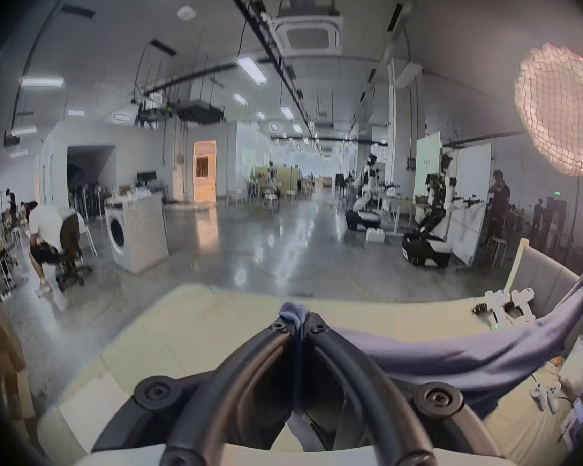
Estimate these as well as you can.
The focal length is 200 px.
Find the distance between the point at (185, 123) and the camera.
=> 6.2m
Find the distance between the point at (195, 364) and the camera.
=> 0.5m
Find the distance between the point at (219, 110) and the camera.
=> 5.9m
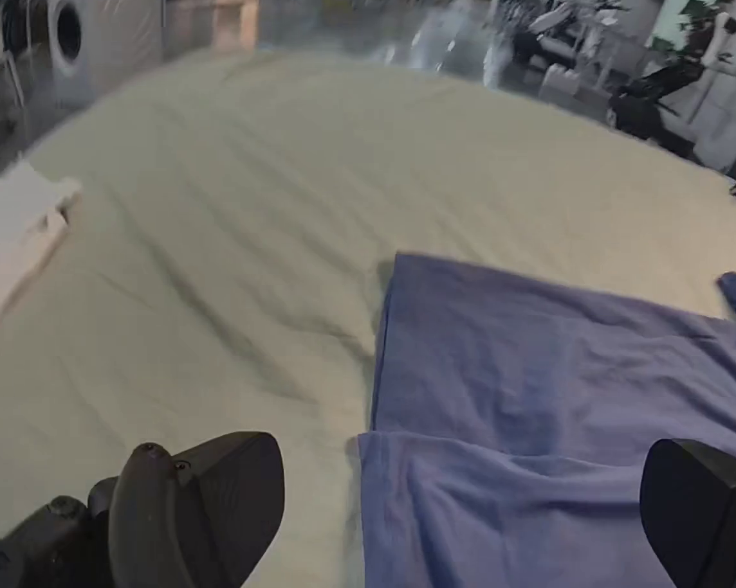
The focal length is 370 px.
Find the distance between the point at (190, 342) and the camera.
=> 0.3m
Find the distance between the point at (660, 116) and the camera.
=> 1.7m
Find the distance between the point at (671, 329) and the camera.
=> 0.3m
